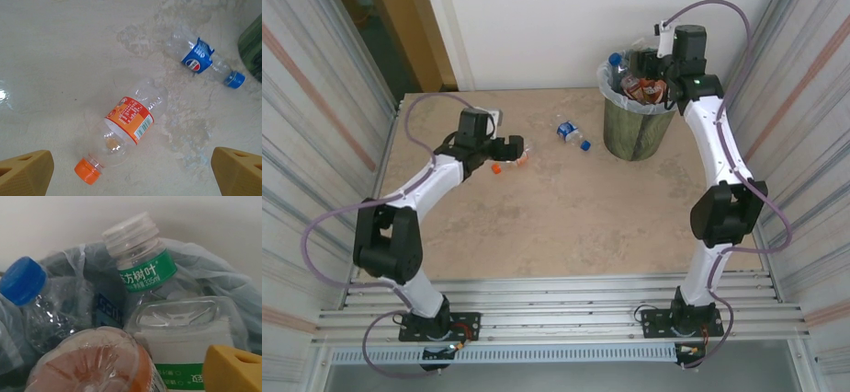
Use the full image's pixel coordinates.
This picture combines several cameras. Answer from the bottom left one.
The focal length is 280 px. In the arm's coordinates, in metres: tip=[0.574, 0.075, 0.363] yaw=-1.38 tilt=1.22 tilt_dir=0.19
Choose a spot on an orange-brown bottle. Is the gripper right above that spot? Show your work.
Orange-brown bottle: at (94, 388)
Spot straight below the gripper: (98, 373)
Offset right in the picture ≈ -0.002 m
Offset up in the picture ≈ -0.005 m
Picture right, in the arm's axes = (cos(yaw), sin(yaw)) = (cos(-1.38), sin(-1.38)) = (0.190, -0.982)
Picture up, in the arm's axes = (-sin(yaw), cos(yaw)) = (0.982, 0.190)
Move = offset right * picture right + offset up * picture up = -0.002 * (0.190, -0.982) + (-0.005) * (0.982, 0.190) = (-0.005, 0.001) m
Goal = tip + move = (0.574, 0.075) + (-0.005, 0.001) = (0.569, 0.076) m
Distance to move = sqrt((-0.005)^2 + 0.001^2) = 0.005 m
Lined up (within 0.02 m)? 0.005 < 0.02, so yes
